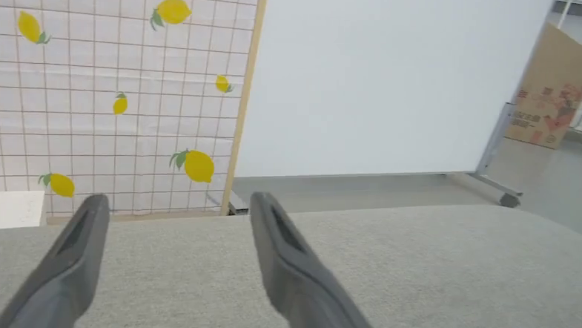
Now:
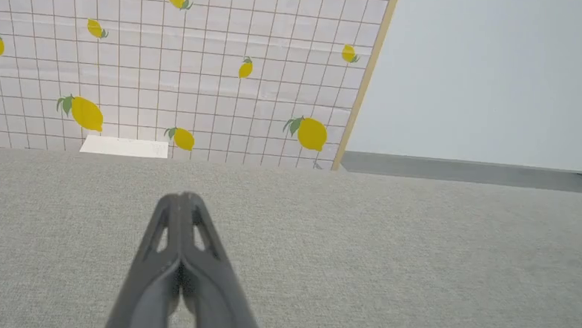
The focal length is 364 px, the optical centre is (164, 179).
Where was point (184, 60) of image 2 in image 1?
[49, 99]
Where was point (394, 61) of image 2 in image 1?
[267, 88]
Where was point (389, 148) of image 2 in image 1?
[275, 171]
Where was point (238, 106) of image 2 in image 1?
[118, 144]
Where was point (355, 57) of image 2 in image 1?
[229, 87]
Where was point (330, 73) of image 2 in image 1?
[207, 104]
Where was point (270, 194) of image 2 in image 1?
[124, 268]
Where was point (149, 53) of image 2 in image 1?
[6, 93]
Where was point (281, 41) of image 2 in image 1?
[153, 74]
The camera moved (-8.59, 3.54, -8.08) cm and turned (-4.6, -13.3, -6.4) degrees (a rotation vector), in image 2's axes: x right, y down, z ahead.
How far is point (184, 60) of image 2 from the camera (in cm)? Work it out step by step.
In image 1: (49, 99)
Lens distortion: small
Without the rotation = (49, 99) rotated by (4.6, 13.3, 6.4) degrees = (146, 64)
Parallax in x = 146 - 184 = -38 px
Pixels from centre = 146 - 164 = -18 px
Depth = (focal length × move right - pixels from centre × move ahead) / parallax = (364 × (-8.59) - (-18) × (-8.08)) / (-38) = (-3126.76 - 145.44) / (-38) = -3272.2 / (-38) = 86.1 cm
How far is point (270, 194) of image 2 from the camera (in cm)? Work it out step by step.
In image 1: (124, 268)
Lens distortion: small
Without the rotation = (124, 268) rotated by (4.6, 13.3, 6.4) degrees = (201, 237)
Parallax in x = 201 - 270 = -69 px
Pixels from centre = 201 - 164 = 37 px
Depth = (focal length × move right - pixels from centre × move ahead) / parallax = (364 × (-8.59) - 37 × (-8.08)) / (-69) = (-3126.76 - (-298.96)) / (-69) = -2827.8 / (-69) = 41.0 cm
